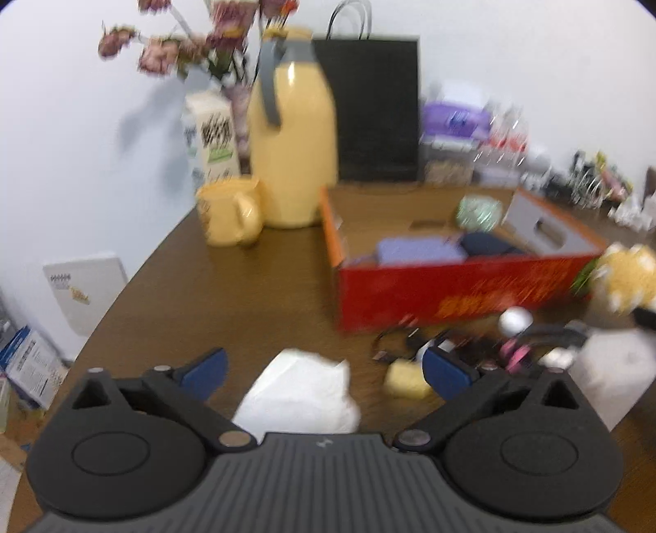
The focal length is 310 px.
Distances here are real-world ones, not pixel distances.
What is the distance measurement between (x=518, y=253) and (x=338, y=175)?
1.201 ft

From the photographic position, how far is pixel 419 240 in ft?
1.218

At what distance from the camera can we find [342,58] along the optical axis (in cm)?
45.9

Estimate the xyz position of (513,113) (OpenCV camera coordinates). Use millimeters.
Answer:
(453, -390, 566)

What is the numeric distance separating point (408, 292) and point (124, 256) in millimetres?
850

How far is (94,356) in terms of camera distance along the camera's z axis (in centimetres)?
23.8

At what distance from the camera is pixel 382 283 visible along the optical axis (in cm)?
23.2

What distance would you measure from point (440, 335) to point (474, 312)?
0.054m

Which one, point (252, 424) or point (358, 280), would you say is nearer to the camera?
point (252, 424)

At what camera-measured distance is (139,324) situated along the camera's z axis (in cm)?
28.3

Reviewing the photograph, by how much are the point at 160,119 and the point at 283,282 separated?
22.31 inches

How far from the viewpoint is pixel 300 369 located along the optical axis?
0.222 meters

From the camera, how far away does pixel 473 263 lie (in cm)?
22.7

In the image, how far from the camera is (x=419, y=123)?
20.23 inches

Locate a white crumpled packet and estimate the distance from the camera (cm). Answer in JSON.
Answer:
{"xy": [297, 398], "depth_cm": 20.0}

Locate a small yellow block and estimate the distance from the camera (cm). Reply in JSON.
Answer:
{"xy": [406, 379], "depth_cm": 20.5}

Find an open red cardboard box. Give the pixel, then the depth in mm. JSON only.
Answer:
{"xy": [451, 287], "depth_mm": 239}

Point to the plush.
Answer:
(627, 283)

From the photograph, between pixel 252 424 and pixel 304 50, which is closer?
pixel 252 424

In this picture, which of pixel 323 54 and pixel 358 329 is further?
pixel 323 54

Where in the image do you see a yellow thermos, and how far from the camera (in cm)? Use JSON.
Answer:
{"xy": [292, 152], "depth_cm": 41.0}

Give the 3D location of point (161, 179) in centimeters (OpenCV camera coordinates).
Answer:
(-41.1, -23.7, 66.0)
